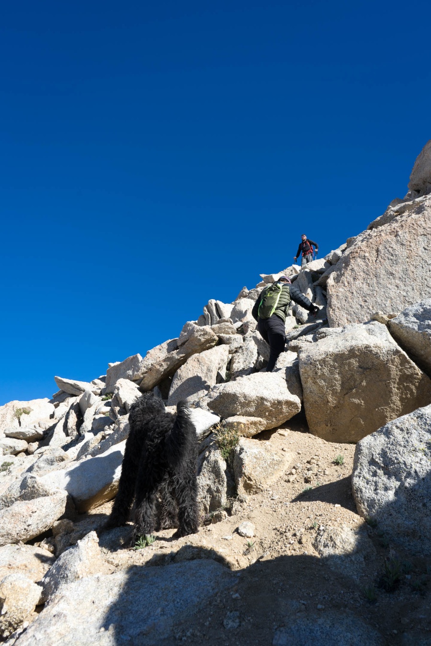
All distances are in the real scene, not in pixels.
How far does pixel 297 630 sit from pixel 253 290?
18215 mm

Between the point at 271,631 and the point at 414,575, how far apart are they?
146 centimetres

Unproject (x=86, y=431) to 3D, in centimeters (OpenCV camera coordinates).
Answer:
(-427, 360, 1366)

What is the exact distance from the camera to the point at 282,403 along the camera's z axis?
6875 mm

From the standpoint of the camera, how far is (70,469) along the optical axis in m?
7.25

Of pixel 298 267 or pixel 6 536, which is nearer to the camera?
pixel 6 536

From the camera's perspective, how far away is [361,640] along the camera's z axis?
3039 mm

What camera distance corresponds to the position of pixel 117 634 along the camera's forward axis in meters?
3.38

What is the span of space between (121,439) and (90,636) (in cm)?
525

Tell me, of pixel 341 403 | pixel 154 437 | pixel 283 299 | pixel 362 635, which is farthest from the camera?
pixel 283 299

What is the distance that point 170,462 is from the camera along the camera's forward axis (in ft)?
17.1

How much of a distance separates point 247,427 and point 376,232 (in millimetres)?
6751

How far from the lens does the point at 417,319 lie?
6.84 m

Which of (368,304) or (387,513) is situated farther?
(368,304)

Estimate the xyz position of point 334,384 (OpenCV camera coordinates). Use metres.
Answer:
(2.00, 1.05, 6.97)

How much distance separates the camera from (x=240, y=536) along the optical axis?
5.02 m

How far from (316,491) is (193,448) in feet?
5.59

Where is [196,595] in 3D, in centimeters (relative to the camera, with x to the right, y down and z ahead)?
(-17, 249, 377)

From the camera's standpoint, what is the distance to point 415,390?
6.64m

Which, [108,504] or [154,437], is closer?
[154,437]

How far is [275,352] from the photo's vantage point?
9.29m

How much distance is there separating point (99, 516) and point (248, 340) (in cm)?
740

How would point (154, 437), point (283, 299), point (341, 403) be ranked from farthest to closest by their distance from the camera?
point (283, 299), point (341, 403), point (154, 437)
